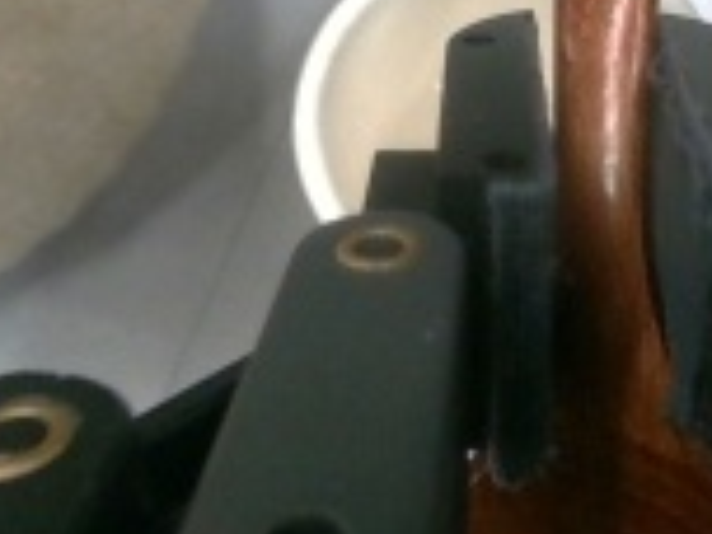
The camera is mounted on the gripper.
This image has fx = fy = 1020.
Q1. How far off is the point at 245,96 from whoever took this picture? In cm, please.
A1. 23.8 cm

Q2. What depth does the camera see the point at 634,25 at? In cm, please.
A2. 9.6 cm

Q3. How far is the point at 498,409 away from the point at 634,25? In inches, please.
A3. 1.6 in

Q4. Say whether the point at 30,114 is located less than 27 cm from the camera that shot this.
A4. Yes

